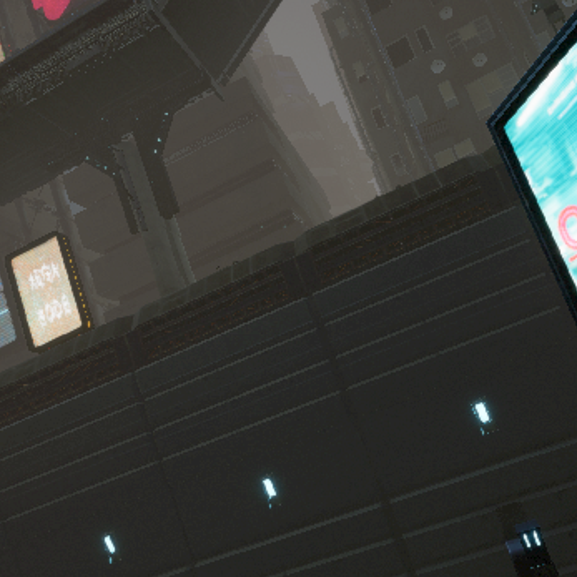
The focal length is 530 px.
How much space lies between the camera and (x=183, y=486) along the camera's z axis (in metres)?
15.3

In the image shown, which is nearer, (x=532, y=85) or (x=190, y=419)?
(x=532, y=85)

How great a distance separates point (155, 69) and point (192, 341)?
1128cm

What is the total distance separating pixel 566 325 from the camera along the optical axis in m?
12.8

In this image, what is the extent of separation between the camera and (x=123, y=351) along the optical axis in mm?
17055

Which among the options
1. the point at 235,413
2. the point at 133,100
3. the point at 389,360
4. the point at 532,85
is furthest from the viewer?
the point at 133,100

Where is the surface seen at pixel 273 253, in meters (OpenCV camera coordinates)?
(-0.42, -0.95, 16.51)

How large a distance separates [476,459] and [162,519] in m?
9.28

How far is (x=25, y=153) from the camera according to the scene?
930 inches

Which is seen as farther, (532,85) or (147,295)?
(147,295)

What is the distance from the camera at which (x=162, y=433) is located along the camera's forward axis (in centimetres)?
1564

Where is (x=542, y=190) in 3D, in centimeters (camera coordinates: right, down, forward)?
(140, -52, 293)

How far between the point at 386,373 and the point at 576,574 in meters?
6.64

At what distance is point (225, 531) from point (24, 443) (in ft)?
24.1

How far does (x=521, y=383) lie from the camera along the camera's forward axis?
1300 cm

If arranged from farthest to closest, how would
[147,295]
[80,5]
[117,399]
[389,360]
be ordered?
[80,5], [147,295], [117,399], [389,360]

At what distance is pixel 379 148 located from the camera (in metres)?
30.6

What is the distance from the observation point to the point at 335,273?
15427 mm

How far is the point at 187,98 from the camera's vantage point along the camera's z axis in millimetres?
22320

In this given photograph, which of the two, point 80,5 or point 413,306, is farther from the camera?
point 80,5

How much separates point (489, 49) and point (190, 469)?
23.7 meters

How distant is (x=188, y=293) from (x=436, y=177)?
27.1 feet

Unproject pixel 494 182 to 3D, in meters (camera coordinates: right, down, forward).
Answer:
(5.55, -2.76, 14.44)
